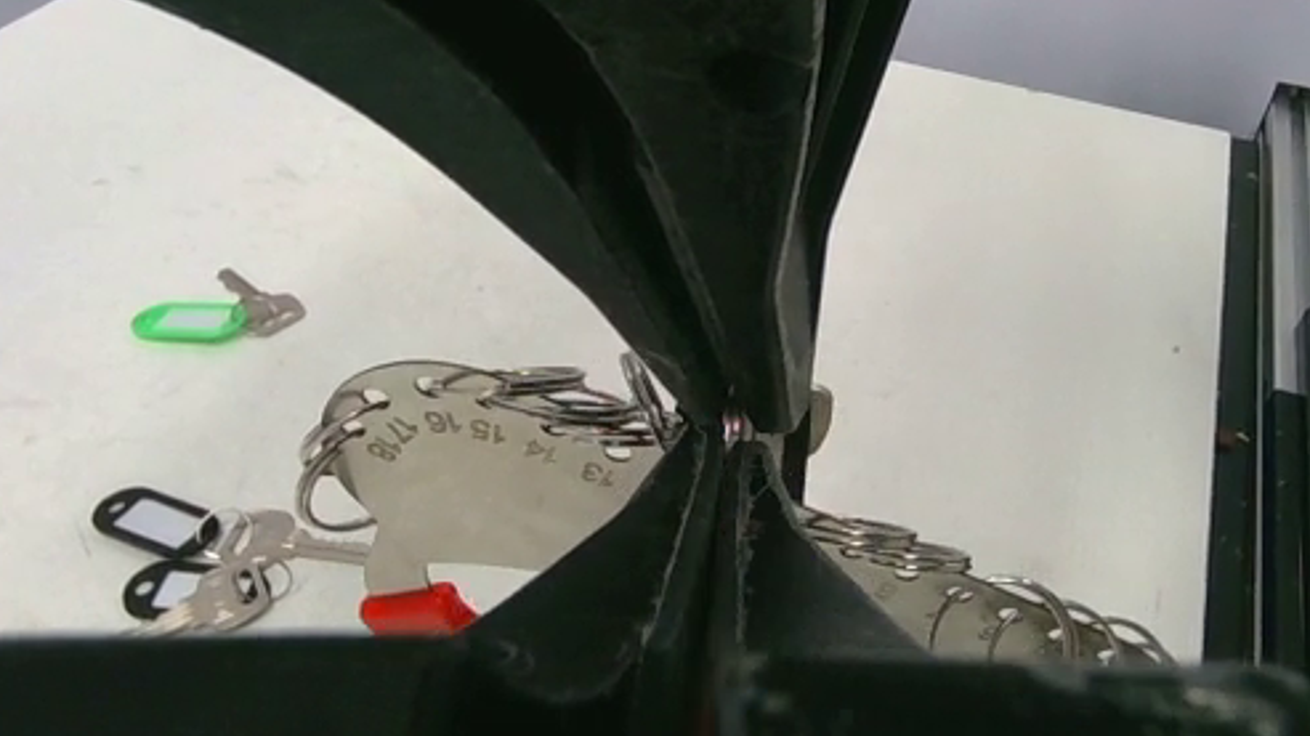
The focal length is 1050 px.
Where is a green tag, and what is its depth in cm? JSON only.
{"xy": [179, 320], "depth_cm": 44.0}
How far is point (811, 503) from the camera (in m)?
0.387
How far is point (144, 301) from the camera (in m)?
0.452
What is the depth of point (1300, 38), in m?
0.591
